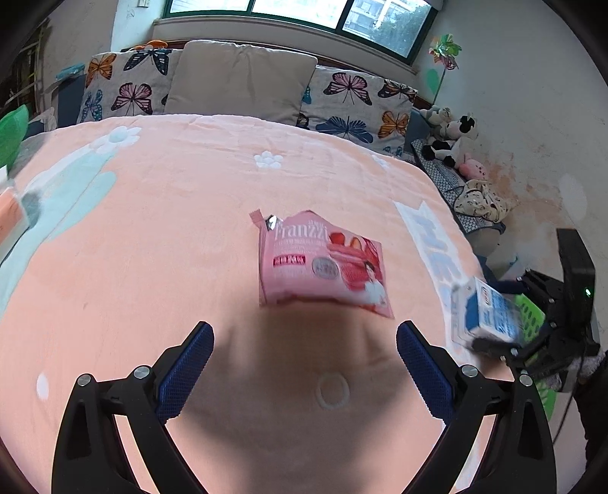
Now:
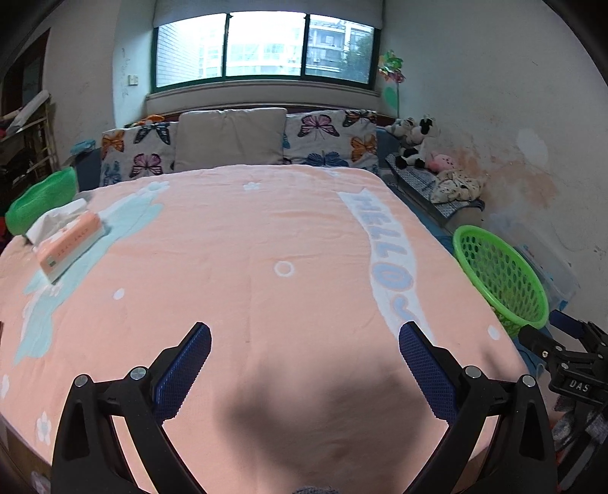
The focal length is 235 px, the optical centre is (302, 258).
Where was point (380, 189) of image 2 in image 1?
[440, 208]
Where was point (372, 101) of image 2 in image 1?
[407, 77]
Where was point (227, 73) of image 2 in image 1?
[254, 9]
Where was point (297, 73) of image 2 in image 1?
[333, 25]
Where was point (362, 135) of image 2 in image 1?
[396, 111]
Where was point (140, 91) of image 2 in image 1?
[149, 14]
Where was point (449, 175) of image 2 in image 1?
[478, 186]
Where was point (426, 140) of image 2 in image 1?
[463, 139]
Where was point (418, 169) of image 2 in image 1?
[445, 166]
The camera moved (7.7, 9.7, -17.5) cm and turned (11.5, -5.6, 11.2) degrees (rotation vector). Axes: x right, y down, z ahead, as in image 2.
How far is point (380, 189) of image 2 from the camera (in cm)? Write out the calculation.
Same point in image 1: (440, 208)
Lens distortion: too large to triangulate
Depth by eye ≈ 52.9 cm
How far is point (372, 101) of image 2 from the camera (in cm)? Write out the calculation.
Same point in image 1: (407, 77)
Lens distortion: too large to triangulate
Depth by eye ≈ 171.3 cm
